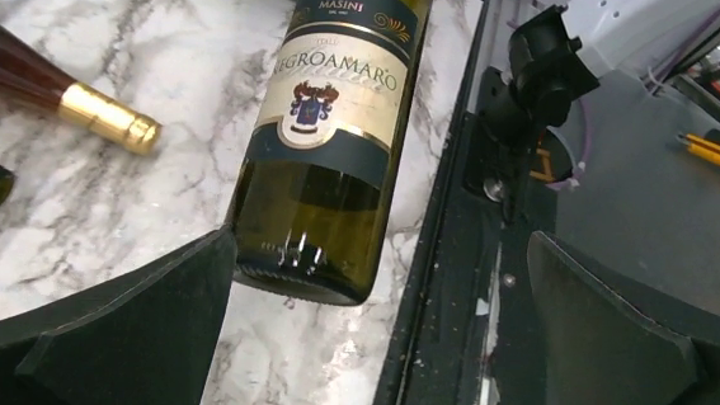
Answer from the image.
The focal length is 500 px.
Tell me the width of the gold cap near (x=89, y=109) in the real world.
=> 1.0 in
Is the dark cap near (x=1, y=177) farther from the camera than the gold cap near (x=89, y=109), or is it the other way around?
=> The gold cap
